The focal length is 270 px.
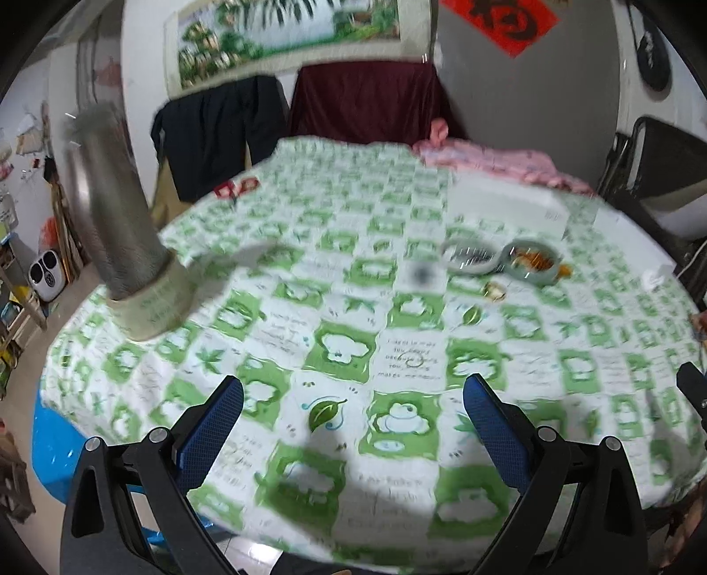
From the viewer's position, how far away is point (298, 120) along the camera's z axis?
698 mm

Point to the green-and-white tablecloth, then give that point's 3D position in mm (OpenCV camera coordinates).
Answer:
[336,350], at (-13, 34, 187)

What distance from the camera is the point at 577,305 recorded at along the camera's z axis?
0.689ft

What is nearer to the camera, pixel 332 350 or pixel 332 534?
pixel 332 534

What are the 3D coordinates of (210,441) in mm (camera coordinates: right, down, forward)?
(-49, 48, 74)

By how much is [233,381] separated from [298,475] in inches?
2.72

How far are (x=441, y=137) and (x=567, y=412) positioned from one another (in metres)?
0.730

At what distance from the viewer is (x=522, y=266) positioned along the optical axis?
0.805 feet

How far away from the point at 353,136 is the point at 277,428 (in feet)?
2.586

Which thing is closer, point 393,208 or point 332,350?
point 332,350

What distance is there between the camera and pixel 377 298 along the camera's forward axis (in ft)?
0.737

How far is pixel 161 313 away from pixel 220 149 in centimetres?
88.1

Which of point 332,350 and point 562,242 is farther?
point 562,242

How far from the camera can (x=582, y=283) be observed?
23.7cm

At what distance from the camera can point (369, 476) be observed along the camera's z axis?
123 millimetres

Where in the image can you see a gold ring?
[495, 290]

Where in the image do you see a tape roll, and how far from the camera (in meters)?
(153,305), 0.185 meters

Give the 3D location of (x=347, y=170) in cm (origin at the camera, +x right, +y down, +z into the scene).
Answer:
(-1.4, -26.7, 51.2)

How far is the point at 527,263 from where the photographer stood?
24.8 cm

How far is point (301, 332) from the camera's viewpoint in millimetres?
198
